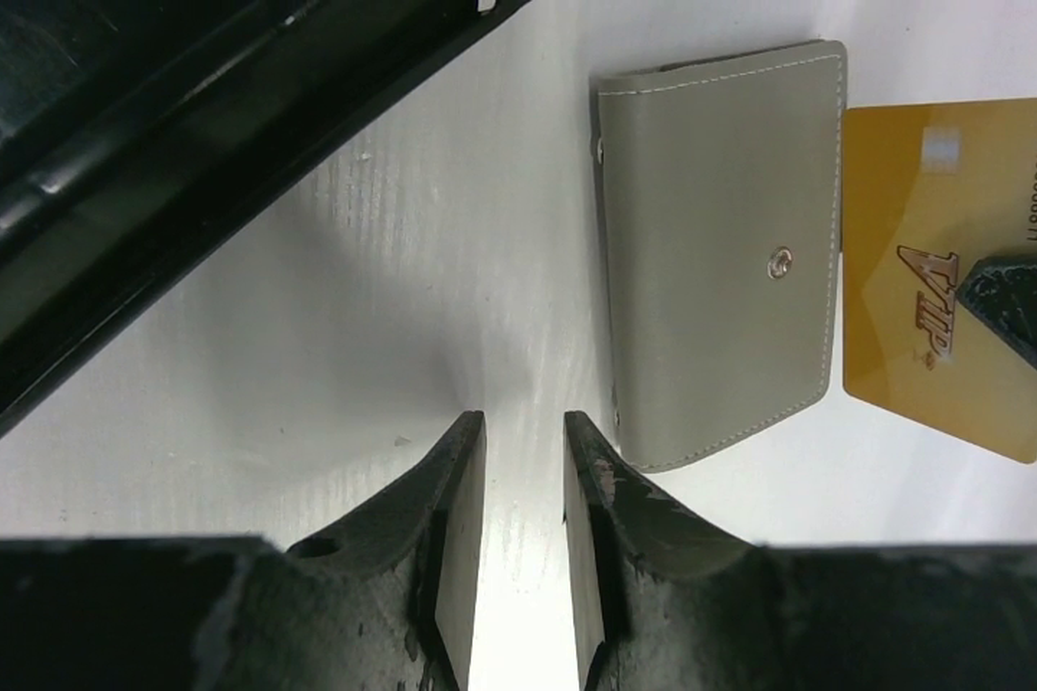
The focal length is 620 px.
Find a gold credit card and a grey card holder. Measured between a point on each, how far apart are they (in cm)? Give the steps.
Gold credit card: at (959, 169), depth ≈ 13.9 cm
Grey card holder: at (722, 125), depth ≈ 14.1 cm
Offset in the image plane ≈ 5.4 cm
Depth offset = 14.1 - 13.9 = 0.2 cm
Total distance = sqrt(offset in the image plane^2 + depth offset^2) = sqrt(5.4^2 + 0.2^2) = 5.4 cm
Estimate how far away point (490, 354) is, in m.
0.15
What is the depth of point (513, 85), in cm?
13.2
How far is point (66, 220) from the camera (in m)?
0.07
